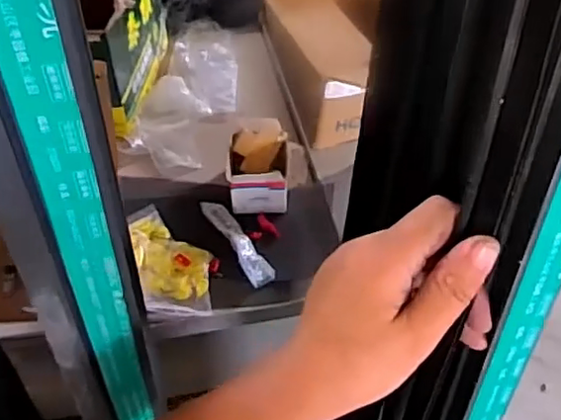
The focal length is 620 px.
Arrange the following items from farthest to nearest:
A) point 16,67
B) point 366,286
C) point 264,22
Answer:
1. point 264,22
2. point 366,286
3. point 16,67

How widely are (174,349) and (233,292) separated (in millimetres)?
128

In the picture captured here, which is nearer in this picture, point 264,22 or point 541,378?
point 541,378

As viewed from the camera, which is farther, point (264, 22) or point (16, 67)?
point (264, 22)

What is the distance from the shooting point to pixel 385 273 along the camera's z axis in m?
0.30

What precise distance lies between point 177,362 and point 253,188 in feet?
1.00

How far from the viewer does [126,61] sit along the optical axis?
111.4 centimetres

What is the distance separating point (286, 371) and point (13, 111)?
0.610 feet

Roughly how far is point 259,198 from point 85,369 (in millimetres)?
655

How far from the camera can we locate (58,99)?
0.25m

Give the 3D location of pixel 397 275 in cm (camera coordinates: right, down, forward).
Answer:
(5.5, 3.1, 29.7)

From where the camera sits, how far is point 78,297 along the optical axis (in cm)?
34.1

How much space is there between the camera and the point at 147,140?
1147 millimetres

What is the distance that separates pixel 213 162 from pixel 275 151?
0.431 feet

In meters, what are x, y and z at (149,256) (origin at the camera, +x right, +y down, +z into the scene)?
(-0.213, 0.075, 0.983)

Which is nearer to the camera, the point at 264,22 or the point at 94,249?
the point at 94,249

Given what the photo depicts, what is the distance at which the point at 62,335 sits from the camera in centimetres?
36.6

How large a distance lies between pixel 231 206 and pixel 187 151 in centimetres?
17.1

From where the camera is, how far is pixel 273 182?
3.235 feet

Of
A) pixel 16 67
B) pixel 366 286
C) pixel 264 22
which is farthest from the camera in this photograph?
pixel 264 22

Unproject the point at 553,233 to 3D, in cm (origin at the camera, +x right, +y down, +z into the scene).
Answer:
(12.6, 1.1, 29.4)

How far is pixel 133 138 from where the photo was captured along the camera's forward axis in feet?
3.72

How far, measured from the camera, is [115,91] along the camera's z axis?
1100 mm
